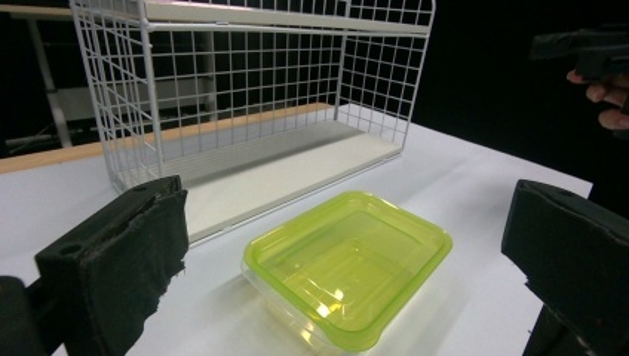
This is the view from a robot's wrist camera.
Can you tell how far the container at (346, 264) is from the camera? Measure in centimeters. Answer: 29.7
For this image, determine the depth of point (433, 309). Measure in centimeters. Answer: 26.3
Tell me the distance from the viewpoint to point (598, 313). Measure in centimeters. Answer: 6.1
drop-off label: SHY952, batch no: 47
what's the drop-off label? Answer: SHY952
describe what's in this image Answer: A clear plastic container with a translucent yellow-green lid sits on a white table in front of a white wire-mesh shelf, with dark gripper jaws on either side.
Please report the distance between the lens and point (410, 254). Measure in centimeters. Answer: 31.9
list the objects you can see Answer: plastic container with green lid, white wire shelf, white table, black gripper jaws, part of a hand
